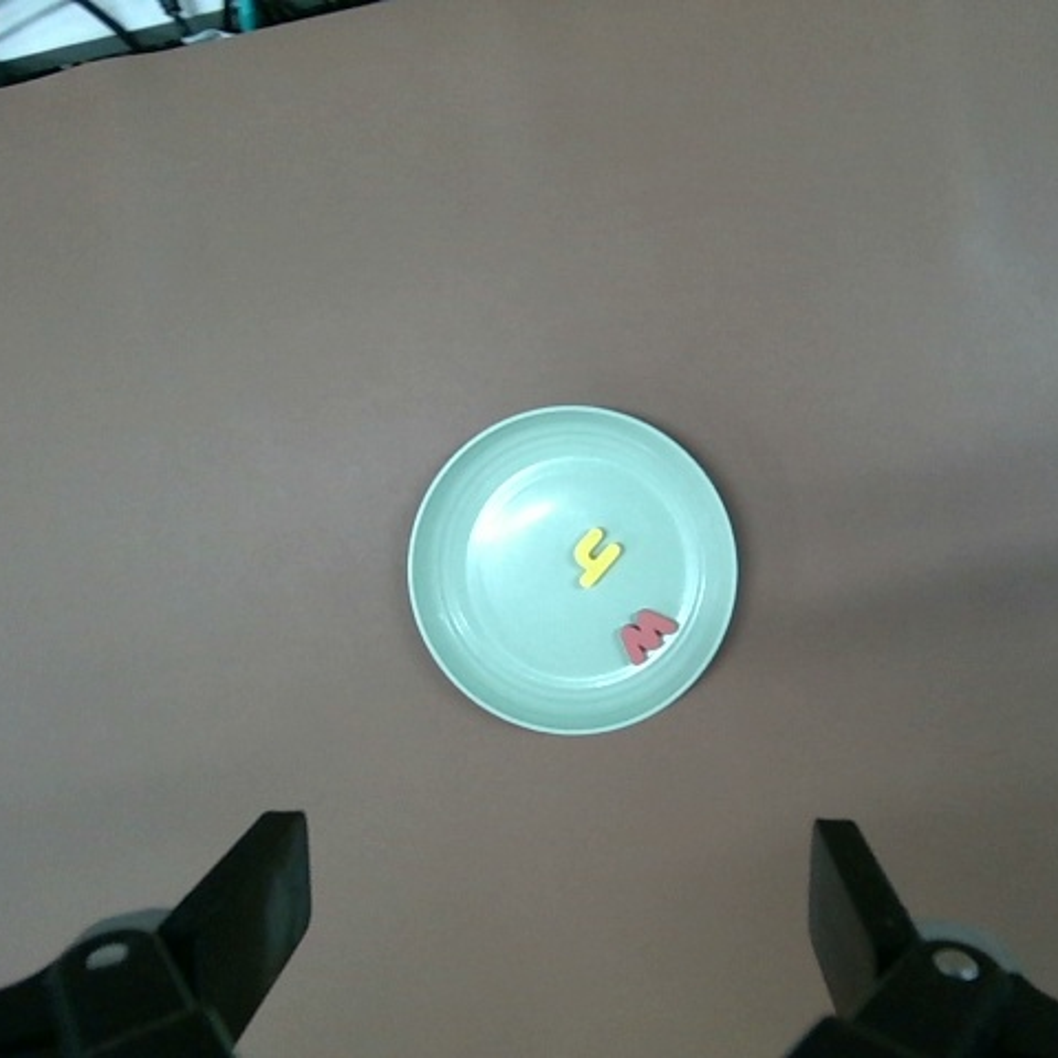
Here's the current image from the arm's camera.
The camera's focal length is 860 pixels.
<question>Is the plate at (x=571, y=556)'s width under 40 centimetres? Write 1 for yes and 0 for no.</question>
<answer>1</answer>
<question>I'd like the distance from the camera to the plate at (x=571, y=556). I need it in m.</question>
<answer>Roughly 0.533 metres.</answer>
